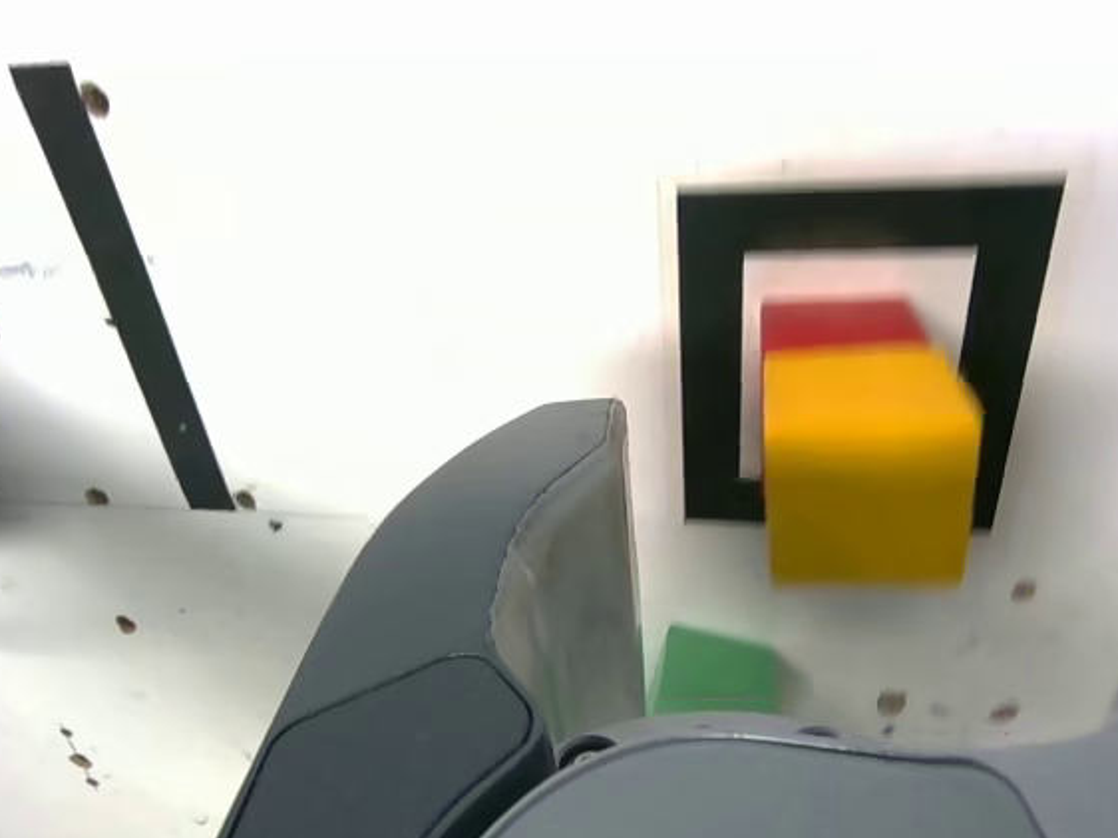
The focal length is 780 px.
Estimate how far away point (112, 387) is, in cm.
27.2
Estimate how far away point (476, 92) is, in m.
0.204
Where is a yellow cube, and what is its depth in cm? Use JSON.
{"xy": [872, 428], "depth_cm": 15.5}
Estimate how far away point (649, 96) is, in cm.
19.8
